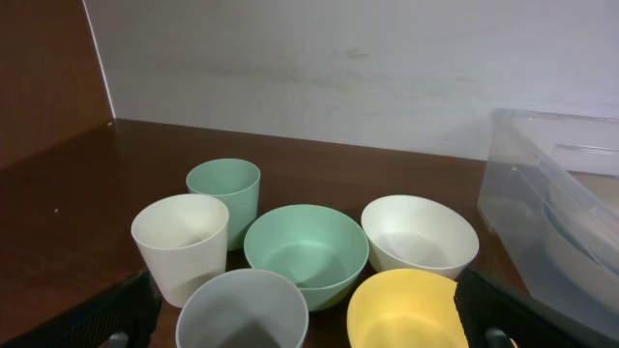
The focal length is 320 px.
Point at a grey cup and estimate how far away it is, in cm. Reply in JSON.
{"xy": [246, 309], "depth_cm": 22.9}
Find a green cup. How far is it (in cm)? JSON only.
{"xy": [306, 242], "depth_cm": 36.7}
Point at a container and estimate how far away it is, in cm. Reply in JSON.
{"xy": [546, 204], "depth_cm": 28.5}
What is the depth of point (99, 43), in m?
0.64
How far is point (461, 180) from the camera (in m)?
0.53
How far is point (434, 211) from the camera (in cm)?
37.5
